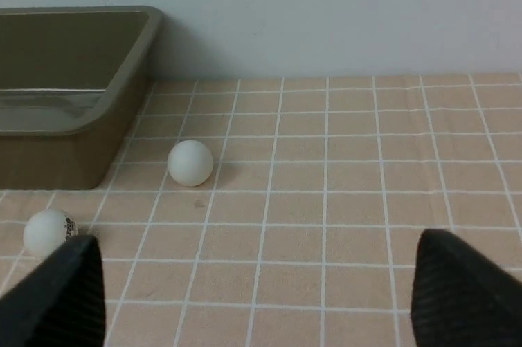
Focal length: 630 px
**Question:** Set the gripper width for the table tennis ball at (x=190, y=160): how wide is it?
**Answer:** 3.8 centimeters

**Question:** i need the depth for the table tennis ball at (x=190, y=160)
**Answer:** 52.8 centimeters

